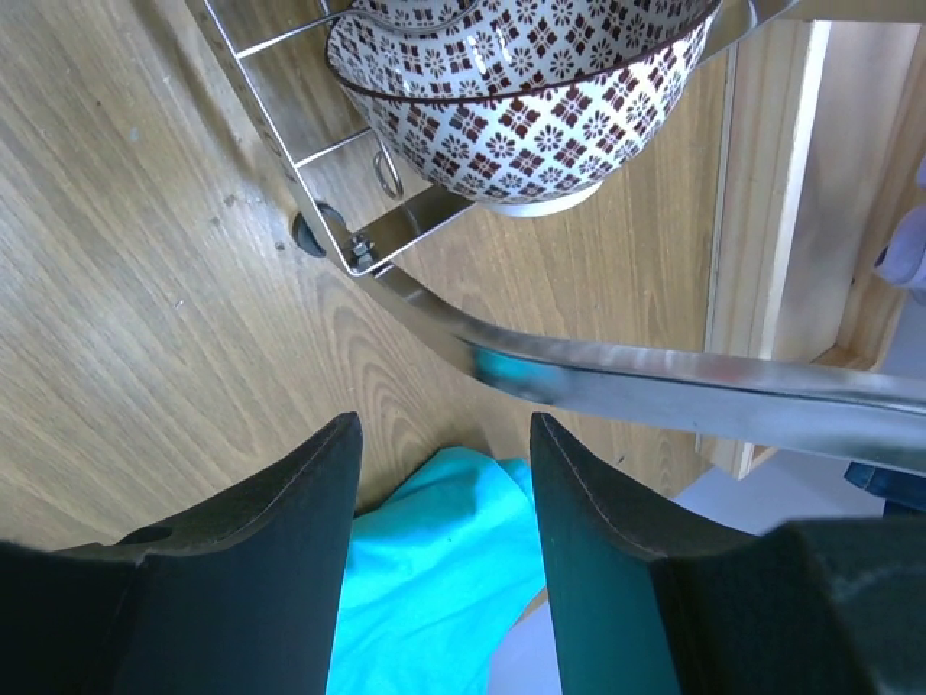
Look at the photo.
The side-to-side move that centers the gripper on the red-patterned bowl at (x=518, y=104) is 0.7 inches to the right.
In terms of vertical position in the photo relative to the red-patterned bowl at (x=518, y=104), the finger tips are further down.
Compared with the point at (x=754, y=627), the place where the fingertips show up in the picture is higher.
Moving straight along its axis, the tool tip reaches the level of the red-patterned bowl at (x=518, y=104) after 1.9 inches.
